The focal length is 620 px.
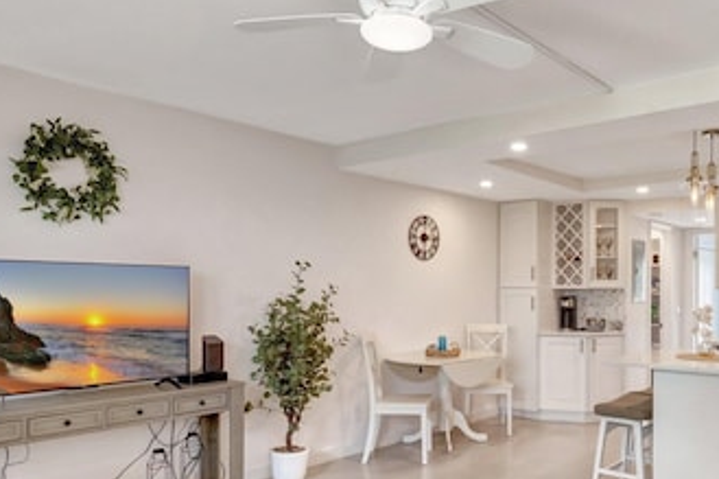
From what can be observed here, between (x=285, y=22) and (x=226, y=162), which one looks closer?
(x=285, y=22)

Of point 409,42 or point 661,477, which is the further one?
point 661,477

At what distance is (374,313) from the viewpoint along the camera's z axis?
525cm

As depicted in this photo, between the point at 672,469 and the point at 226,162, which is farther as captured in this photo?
the point at 226,162

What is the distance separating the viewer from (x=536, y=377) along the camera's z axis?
19.9 ft

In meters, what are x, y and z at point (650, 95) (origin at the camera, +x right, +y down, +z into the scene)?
(1.54, -0.76, 3.16)

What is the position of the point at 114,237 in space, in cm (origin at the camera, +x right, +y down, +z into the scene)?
(-136, 1, 385)

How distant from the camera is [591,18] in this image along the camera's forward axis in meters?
2.50

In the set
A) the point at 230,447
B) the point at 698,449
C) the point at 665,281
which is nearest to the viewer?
the point at 698,449

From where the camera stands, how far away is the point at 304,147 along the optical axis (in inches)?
189

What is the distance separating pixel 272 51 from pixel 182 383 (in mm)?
1971

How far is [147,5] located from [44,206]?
1427mm

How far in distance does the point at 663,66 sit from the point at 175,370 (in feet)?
10.3

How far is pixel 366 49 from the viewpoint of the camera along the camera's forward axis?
299 cm

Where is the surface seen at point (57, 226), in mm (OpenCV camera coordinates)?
(-1574, -44, 3667)

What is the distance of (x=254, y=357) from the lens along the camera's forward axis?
4.32m

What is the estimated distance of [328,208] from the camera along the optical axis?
16.2ft

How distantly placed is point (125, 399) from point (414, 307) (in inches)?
109

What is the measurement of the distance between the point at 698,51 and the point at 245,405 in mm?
3305

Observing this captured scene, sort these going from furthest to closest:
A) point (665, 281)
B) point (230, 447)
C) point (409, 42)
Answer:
point (665, 281) > point (230, 447) > point (409, 42)

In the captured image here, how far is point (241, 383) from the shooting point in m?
3.86

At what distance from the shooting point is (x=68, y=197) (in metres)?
3.66

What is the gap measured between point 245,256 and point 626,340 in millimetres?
3969
